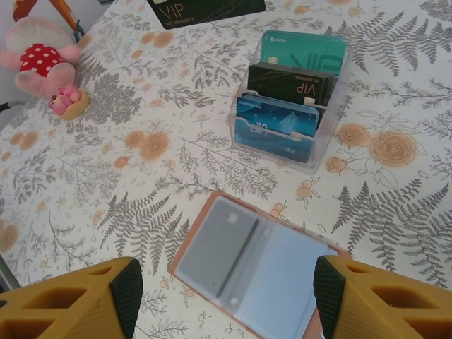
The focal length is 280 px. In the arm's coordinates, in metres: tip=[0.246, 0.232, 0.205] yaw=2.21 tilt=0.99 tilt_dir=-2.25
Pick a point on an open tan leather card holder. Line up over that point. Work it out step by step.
Open tan leather card holder: pixel (282, 271)
Where the gripper would land: (299, 296)
Offset right in the image: about -0.012 m
Offset up in the image: about 0.023 m
Image right, in the arm's axes = (cos(yaw), sin(yaw)) = (cos(2.21), sin(2.21)) = (-0.597, 0.803)
Image up, in the arm's axes = (-sin(yaw), cos(yaw)) = (-0.803, -0.597)
Move = offset right * image right + offset up * image up = -0.012 * (-0.597, 0.803) + 0.023 * (-0.803, -0.597) = (-0.011, -0.023) m
Goal = tip + move = (0.246, 0.232) + (-0.011, -0.023) = (0.235, 0.209) m
Length of the move = sqrt((-0.011)^2 + (-0.023)^2) = 0.025 m
Lined up before the move (within 0.02 m)? 0.025 >= 0.02, so no
